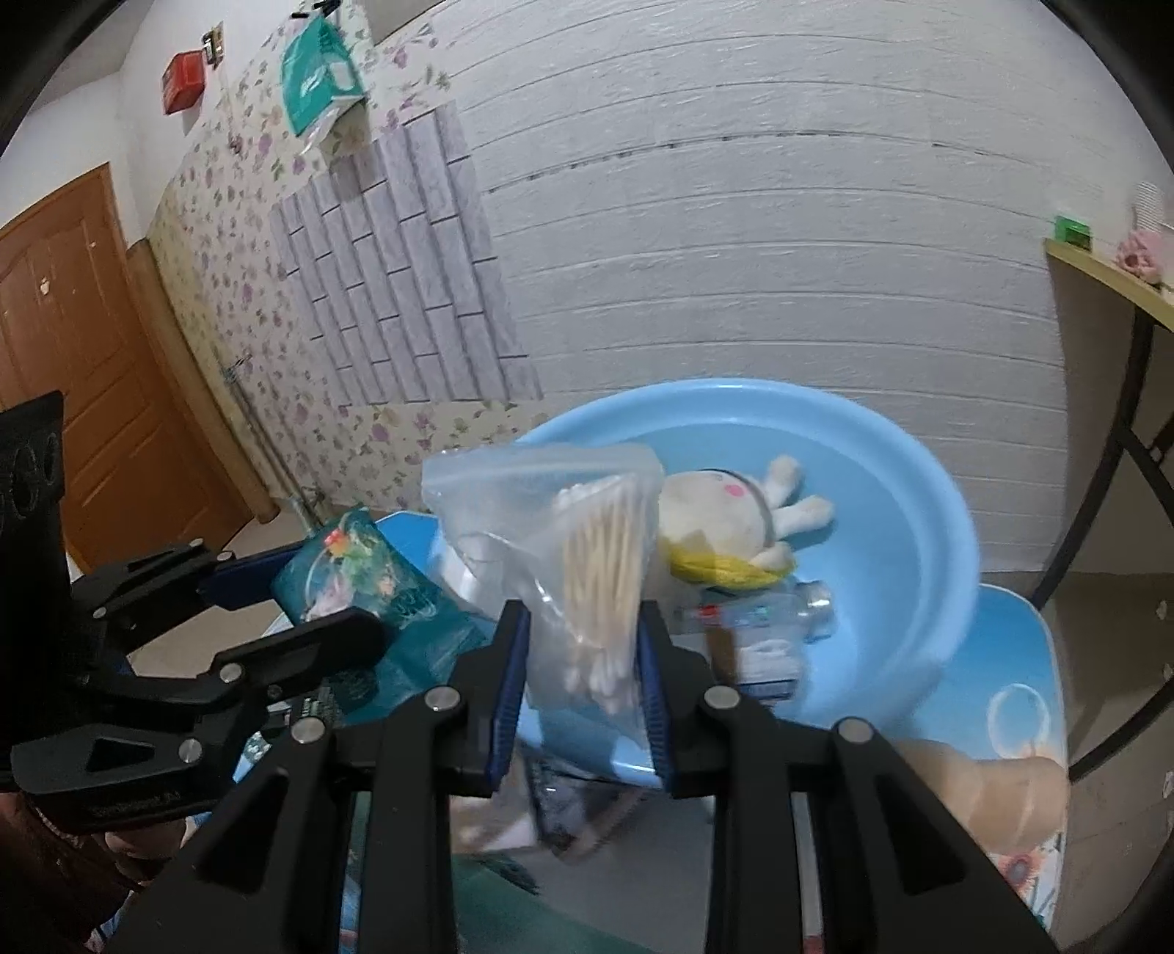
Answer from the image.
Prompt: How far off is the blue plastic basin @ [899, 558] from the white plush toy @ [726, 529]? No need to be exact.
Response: 9 centimetres

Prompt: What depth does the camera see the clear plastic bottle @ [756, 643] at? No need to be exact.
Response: 17 centimetres

